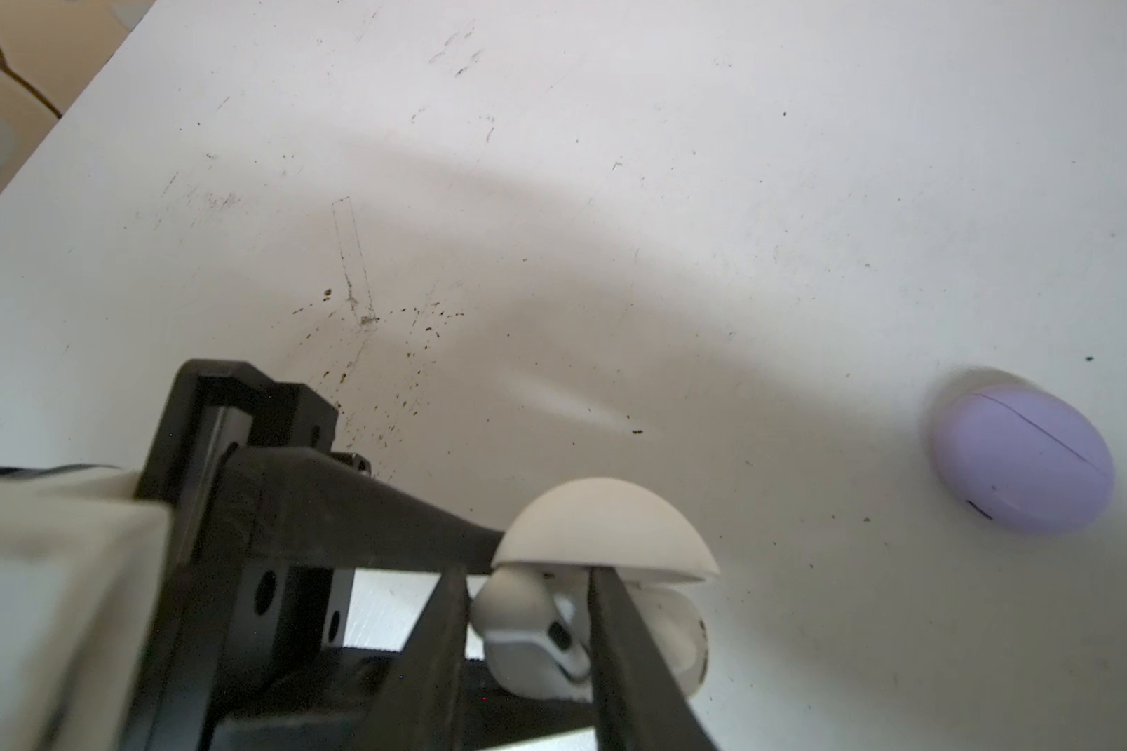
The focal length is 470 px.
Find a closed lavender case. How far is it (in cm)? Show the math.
Position in the image: (1023, 462)
Endpoints: (989, 517), (1051, 394)
Size in the image = sqrt((1051 - 989)^2 + (517 - 394)^2) = 138 px
Real size ≈ 5.0 cm
Depth = focal length * real size / size in the image = 470 * 5.0 / 138 = 17.0 cm
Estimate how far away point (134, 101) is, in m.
0.369
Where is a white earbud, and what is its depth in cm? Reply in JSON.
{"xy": [520, 609], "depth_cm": 9.3}
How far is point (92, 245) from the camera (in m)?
0.323
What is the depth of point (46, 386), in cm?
28.7
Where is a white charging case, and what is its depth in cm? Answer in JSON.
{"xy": [601, 525], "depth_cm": 9.6}
